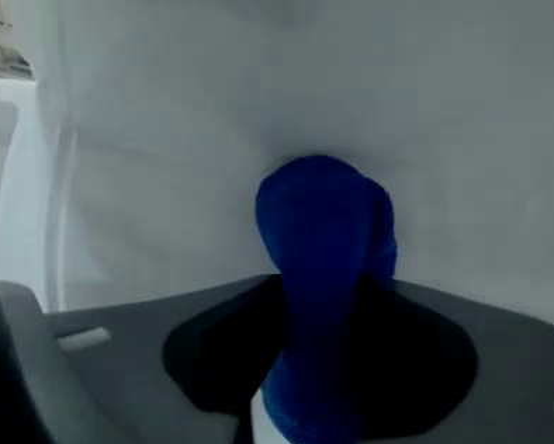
Measured from the camera, the spot at 305,30 is 8.4 cm away.
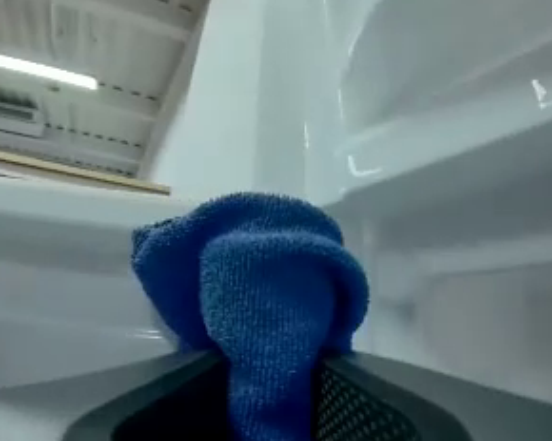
Measured from the camera, the spot at 505,240 is 10.1 cm away.
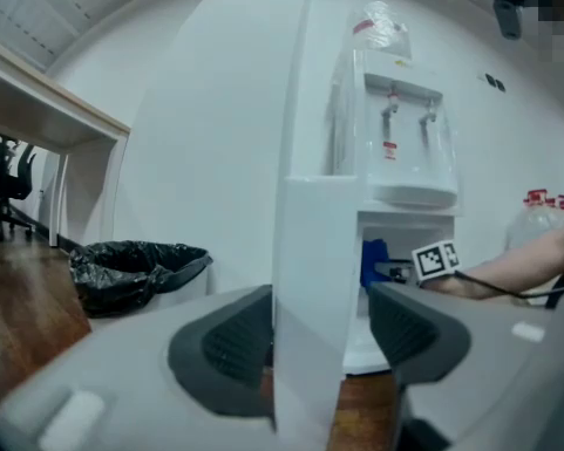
Measured from the camera, the spot at 267,330 is 9.1 cm away.
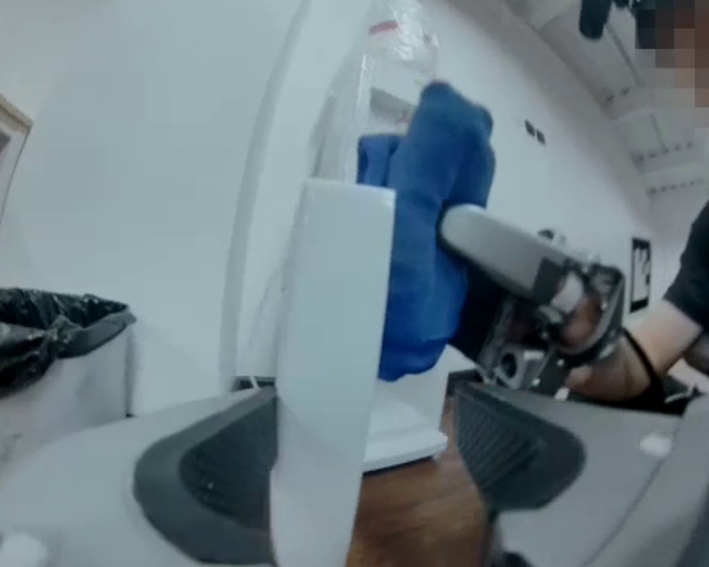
Measured from the camera, the spot at 392,67 is 39.6 cm away.
